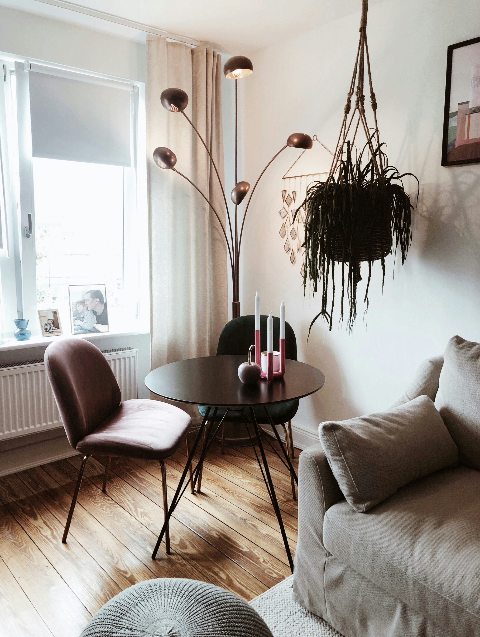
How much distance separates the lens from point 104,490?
8.21 ft

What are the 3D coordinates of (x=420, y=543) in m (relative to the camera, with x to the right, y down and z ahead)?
(0.50, 0.62, 1.32)

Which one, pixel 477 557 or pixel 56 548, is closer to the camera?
pixel 477 557

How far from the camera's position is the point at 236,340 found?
2834mm

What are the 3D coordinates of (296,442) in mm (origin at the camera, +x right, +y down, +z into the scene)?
(374, 812, 3143)

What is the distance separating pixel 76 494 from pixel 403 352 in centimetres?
172

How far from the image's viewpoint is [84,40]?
2.74 metres

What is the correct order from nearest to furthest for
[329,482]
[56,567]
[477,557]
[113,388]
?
1. [477,557]
2. [329,482]
3. [56,567]
4. [113,388]

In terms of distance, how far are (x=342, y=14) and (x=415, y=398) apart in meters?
2.09

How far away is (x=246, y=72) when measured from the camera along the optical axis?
2426mm

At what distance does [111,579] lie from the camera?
1.84m

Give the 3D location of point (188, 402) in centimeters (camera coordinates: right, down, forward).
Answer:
(-19, 30, 173)

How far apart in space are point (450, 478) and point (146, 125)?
8.18 feet

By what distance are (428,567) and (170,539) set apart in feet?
3.96

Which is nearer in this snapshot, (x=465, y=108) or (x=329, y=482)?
(x=329, y=482)

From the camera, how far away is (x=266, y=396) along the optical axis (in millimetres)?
1842

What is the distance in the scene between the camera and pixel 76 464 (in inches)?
111

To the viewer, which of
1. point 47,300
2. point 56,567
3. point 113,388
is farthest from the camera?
point 47,300

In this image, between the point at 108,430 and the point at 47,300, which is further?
the point at 47,300

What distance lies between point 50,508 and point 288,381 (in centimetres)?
134

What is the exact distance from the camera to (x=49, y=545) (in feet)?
6.74

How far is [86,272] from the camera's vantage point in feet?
9.92

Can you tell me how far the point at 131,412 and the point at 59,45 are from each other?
2055 millimetres
